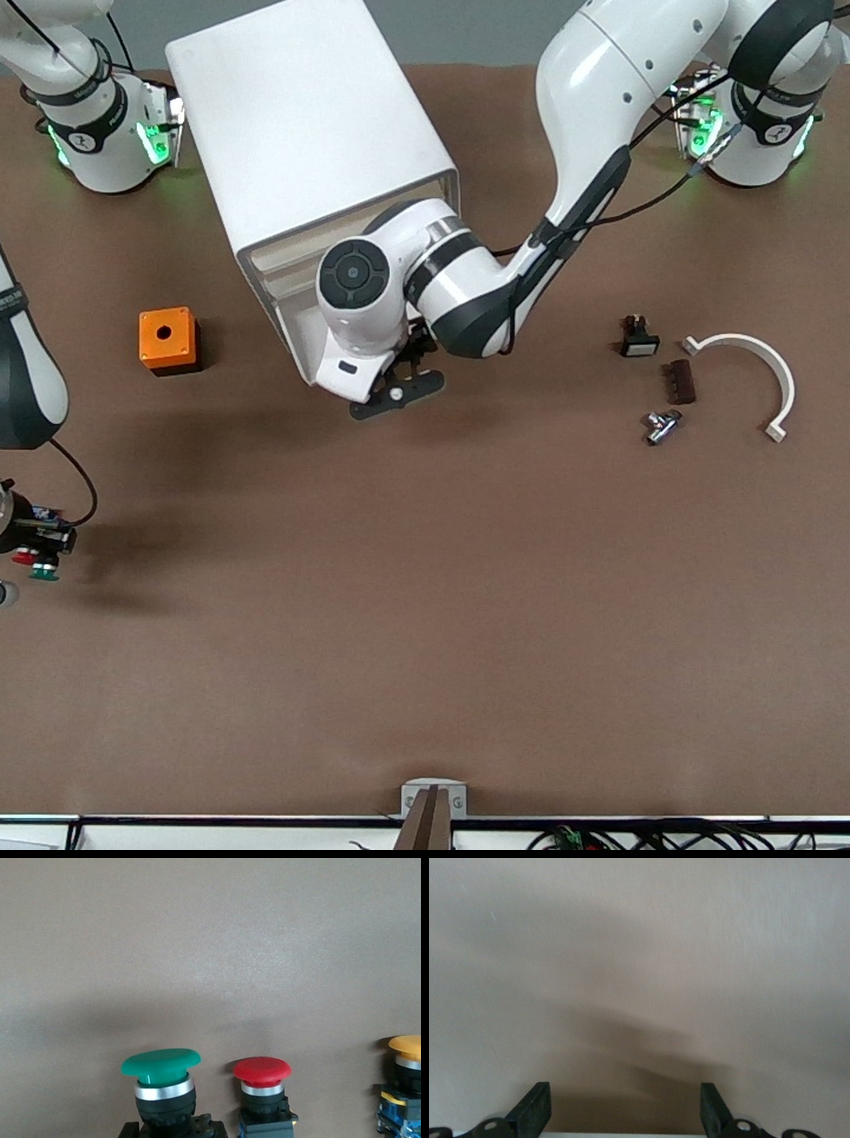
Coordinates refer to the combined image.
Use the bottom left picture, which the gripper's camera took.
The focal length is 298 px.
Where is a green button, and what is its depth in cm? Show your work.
Position in the image: (161, 1067)
Edge pixels: (123, 1072), (199, 1063)
Span in the image = sqrt((199 - 123)^2 + (1072 - 1063)^2) = 77 px
True span: about 3.6 cm
Distance from the camera = focal length * true span / span in the image = 298 * 3.6 / 77 = 13.9 cm
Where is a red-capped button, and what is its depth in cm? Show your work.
Position in the image: (262, 1069)
Edge pixels: (232, 1072), (290, 1072)
Span in the image = 290 - 232 = 58 px
True span: about 3.7 cm
Distance from the camera = focal length * true span / span in the image = 298 * 3.7 / 58 = 19.0 cm
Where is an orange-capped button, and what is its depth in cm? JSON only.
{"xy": [414, 1047], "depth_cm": 19.9}
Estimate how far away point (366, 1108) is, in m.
0.226
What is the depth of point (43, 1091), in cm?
21.7
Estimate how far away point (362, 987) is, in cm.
21.3
